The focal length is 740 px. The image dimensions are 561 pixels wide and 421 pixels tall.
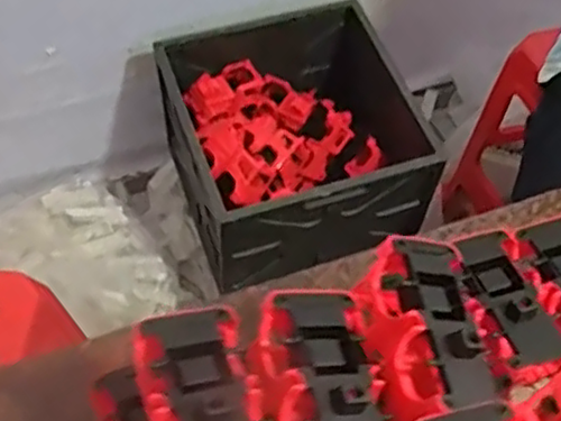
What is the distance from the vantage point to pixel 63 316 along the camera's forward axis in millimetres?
1071

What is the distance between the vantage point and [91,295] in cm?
144.4

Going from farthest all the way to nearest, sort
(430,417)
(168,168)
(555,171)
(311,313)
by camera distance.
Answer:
(168,168) > (555,171) > (311,313) > (430,417)

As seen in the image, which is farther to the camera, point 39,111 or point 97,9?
point 39,111

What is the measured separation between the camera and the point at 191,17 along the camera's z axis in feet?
4.961

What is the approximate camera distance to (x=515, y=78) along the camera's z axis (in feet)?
4.806

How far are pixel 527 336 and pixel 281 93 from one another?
103.5cm

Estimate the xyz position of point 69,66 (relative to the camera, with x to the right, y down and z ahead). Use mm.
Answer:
(-414, -281, 1473)

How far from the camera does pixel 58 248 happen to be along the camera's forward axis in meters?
1.487

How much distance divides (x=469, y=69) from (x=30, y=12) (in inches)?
44.82

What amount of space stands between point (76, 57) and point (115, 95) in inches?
5.49

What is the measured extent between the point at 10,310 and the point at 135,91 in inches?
26.96

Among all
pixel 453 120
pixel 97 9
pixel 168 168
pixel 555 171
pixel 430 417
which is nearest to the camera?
pixel 430 417

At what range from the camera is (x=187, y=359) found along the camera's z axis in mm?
563

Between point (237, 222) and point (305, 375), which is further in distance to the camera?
point (237, 222)

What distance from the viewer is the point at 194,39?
1551 mm

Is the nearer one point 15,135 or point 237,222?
point 237,222

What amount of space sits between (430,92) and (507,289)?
1301 mm

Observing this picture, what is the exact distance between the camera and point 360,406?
0.534 meters

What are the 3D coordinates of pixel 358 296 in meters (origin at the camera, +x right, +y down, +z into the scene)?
(0.066, 0.073, 0.628)

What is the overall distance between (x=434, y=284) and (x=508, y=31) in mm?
1460

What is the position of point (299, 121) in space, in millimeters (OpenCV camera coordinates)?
(39, -184, 1546)

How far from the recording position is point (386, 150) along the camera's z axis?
152.8 cm
